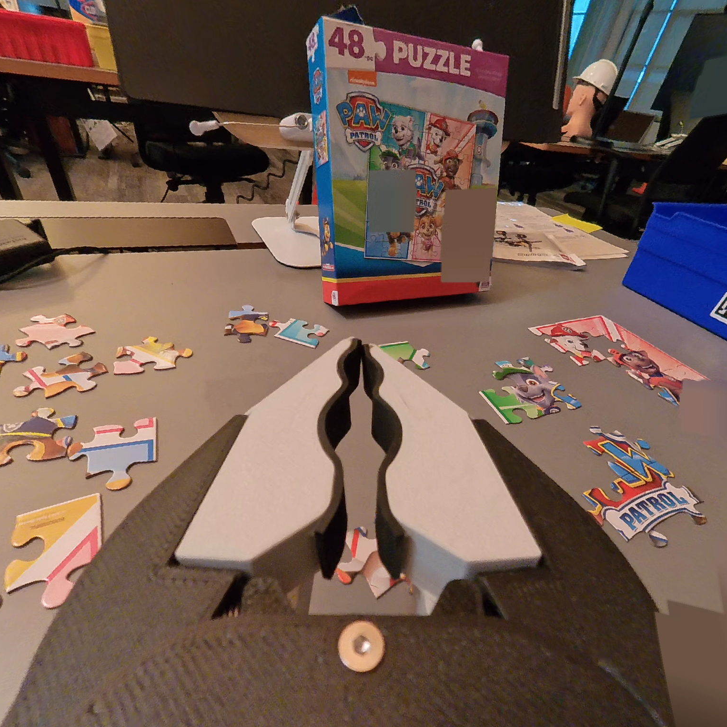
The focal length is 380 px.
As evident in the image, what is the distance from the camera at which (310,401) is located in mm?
101

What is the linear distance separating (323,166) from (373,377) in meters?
0.280

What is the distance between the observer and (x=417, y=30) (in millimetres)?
389

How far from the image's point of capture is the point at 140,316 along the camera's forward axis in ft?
1.078

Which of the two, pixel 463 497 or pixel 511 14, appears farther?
pixel 511 14

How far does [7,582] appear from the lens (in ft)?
0.518

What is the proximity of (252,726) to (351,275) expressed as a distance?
336 mm

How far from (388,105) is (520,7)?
235 millimetres

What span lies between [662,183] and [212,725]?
8.824ft

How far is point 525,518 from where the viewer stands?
0.070 m

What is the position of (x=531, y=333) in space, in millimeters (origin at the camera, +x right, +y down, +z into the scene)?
(171, -29, 392)

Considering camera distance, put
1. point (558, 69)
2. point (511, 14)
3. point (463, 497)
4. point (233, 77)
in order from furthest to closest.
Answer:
point (558, 69), point (511, 14), point (233, 77), point (463, 497)

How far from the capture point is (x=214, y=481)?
7.7cm

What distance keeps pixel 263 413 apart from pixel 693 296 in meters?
0.555

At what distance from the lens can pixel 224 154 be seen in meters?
1.887

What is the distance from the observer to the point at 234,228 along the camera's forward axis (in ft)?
1.709

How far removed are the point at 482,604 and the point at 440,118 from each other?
1.294ft

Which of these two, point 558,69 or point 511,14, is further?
point 558,69

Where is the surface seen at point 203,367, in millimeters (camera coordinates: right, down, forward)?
(-119, 4, 286)

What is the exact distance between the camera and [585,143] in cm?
223.5

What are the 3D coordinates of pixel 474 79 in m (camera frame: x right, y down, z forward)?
(0.099, -0.252, 0.358)

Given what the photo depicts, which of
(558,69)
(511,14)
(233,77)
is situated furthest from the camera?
(558,69)
